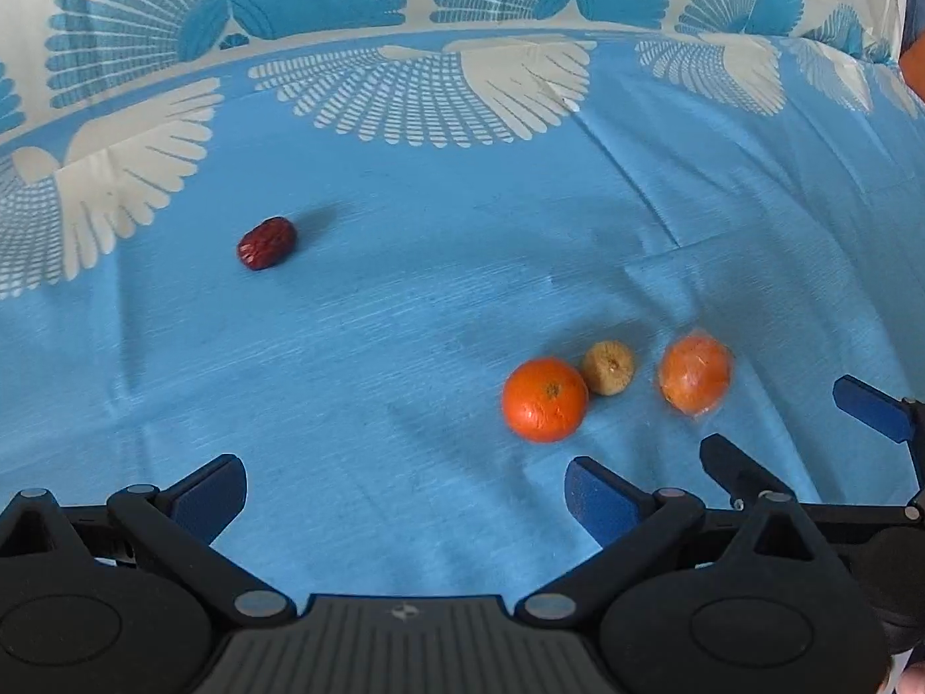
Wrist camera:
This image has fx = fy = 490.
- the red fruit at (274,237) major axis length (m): 0.032
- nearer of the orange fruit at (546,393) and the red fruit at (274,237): orange fruit
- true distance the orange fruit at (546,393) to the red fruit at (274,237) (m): 0.150
